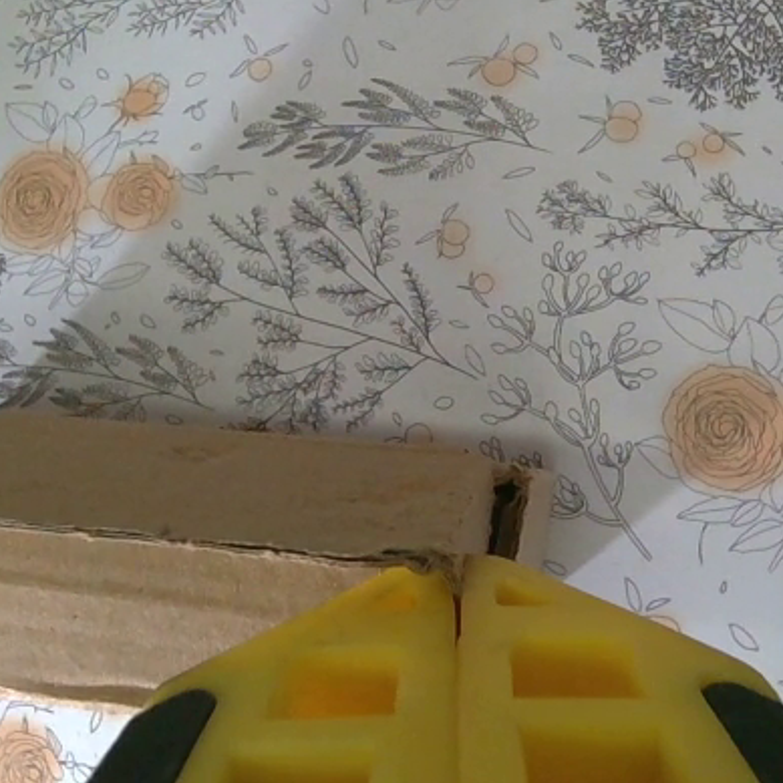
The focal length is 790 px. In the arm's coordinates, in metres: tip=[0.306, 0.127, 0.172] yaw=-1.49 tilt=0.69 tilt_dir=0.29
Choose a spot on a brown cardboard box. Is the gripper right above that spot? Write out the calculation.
Brown cardboard box: at (31, 554)
Going straight down, the gripper lands at: (538, 532)
Gap right in the image: about -0.063 m
Gap up in the image: about 0.004 m
Image right, in the arm's axes = (cos(yaw), sin(yaw)) = (cos(-1.49), sin(-1.49)) = (0.081, -0.997)
Image up, in the arm's axes = (-sin(yaw), cos(yaw)) = (0.997, 0.081)
Move = gap right * image right + gap up * image up = -0.063 * (0.081, -0.997) + 0.004 * (0.997, 0.081) = (-0.001, 0.063) m
Goal = tip + move = (0.306, 0.127) + (-0.001, 0.063) = (0.305, 0.190) m
Distance to move = sqrt((-0.001)^2 + 0.063^2) = 0.063 m
Lined up (within 0.02 m)? 0.063 >= 0.02, so no
